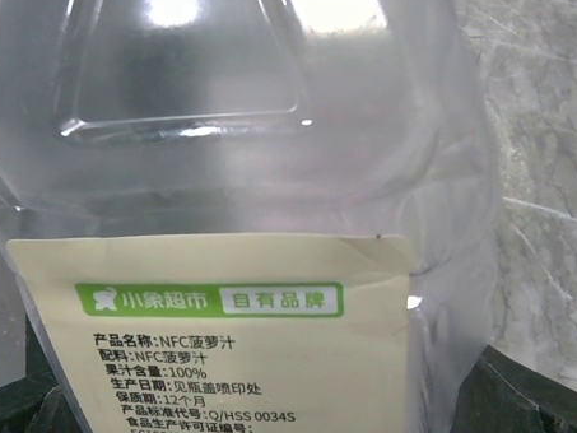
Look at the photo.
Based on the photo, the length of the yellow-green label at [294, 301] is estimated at 1.4 in.
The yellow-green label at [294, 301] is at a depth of 2.4 in.
